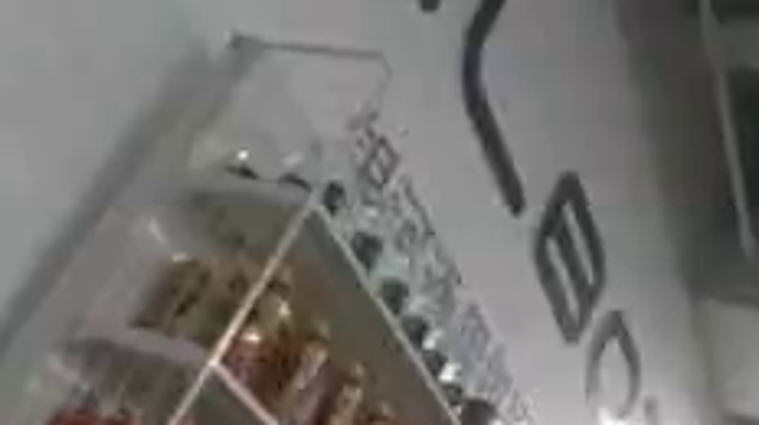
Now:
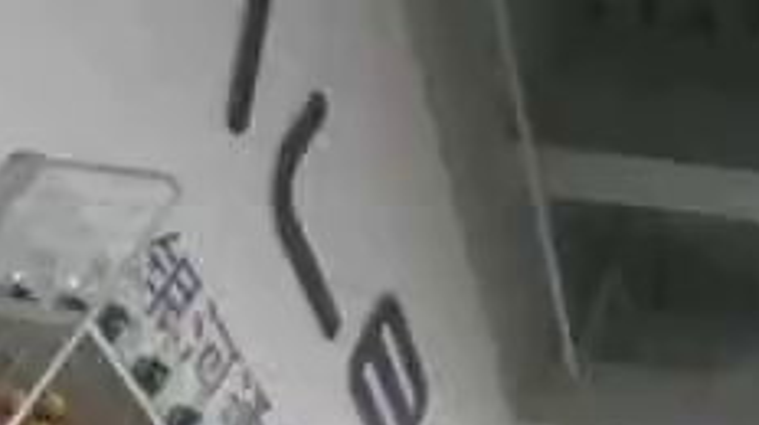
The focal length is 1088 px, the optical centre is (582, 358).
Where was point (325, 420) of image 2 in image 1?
[511, 294]
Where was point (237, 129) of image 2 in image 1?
[428, 6]
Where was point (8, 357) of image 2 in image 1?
[240, 234]
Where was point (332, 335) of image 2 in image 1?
[517, 210]
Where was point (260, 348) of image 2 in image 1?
[450, 223]
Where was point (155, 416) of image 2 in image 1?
[371, 289]
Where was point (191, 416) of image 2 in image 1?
[400, 289]
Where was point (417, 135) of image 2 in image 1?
[599, 7]
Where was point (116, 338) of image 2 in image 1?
[336, 215]
